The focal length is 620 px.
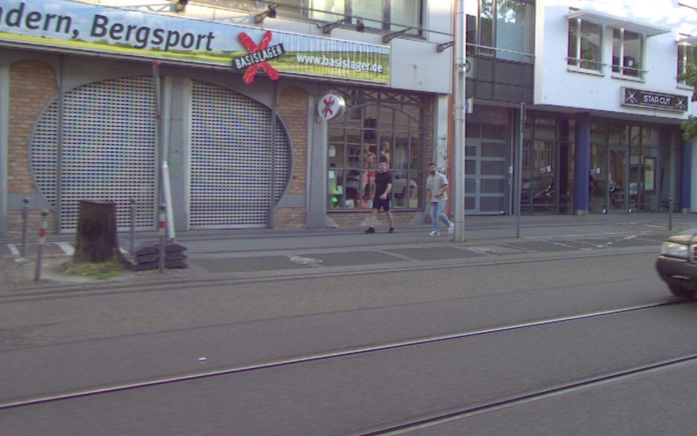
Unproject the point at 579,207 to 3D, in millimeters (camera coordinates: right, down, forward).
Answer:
(8226, -381, 22664)

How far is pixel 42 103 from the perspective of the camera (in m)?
12.2

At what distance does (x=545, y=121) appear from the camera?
22.5m

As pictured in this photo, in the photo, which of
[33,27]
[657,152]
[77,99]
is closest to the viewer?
[33,27]

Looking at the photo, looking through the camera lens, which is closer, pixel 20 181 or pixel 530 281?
pixel 530 281

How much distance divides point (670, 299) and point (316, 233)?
751 centimetres

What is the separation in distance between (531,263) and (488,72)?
9.84 metres

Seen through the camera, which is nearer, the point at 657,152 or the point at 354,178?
the point at 354,178

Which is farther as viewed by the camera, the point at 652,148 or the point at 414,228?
the point at 652,148

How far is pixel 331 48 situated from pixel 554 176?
11.2 meters

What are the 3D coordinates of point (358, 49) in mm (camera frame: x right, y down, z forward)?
(236, -4154, 15601)

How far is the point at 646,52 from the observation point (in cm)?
2305

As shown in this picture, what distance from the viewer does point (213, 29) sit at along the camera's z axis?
13.5 m

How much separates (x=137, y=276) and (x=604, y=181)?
67.6 ft

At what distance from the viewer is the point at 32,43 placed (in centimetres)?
1144

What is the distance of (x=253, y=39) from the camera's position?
13.9 m

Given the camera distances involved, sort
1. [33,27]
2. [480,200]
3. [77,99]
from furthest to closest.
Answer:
[480,200], [77,99], [33,27]

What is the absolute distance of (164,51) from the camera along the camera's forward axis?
12.9m

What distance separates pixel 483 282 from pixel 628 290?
181 centimetres

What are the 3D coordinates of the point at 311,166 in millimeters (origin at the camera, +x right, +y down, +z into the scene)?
(-956, -1266, 15777)

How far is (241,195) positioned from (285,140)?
2845mm

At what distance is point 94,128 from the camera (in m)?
13.0

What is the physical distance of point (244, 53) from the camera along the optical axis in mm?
13842
